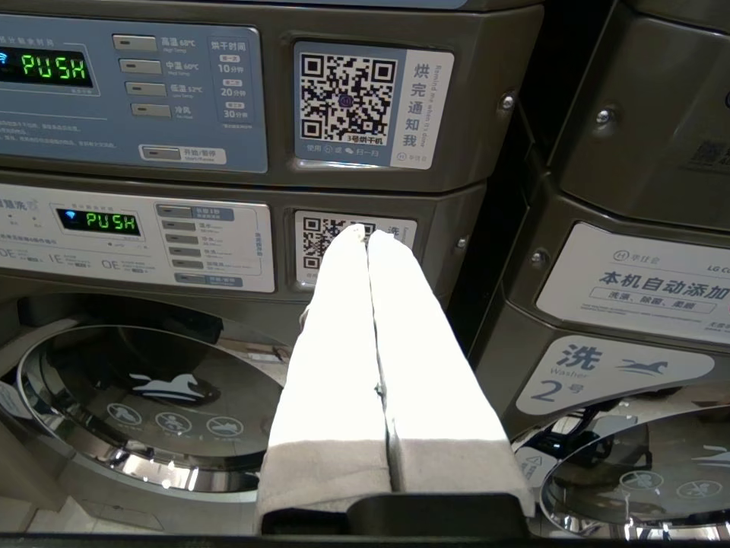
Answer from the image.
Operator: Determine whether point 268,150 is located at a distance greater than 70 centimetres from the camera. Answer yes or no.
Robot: No.
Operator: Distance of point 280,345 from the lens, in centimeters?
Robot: The scene depth at point 280,345 is 56.4 centimetres.
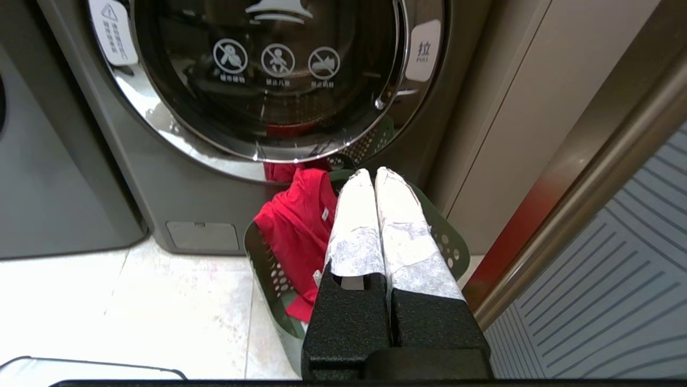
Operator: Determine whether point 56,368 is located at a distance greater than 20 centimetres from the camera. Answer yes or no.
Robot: Yes.
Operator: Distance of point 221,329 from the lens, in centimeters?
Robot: The scene depth at point 221,329 is 82.6 centimetres.
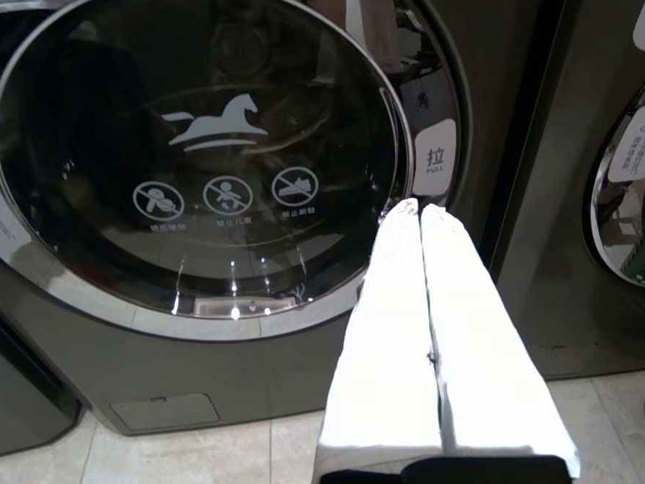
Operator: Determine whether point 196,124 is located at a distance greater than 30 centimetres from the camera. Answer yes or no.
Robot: Yes.
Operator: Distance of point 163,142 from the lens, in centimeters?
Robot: The scene depth at point 163,142 is 51.5 centimetres.
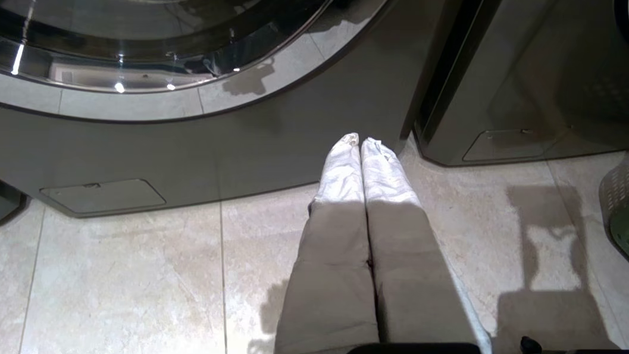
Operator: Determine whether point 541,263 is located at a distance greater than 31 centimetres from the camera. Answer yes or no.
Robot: Yes.
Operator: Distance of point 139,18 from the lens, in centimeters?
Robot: The scene depth at point 139,18 is 37.8 centimetres.
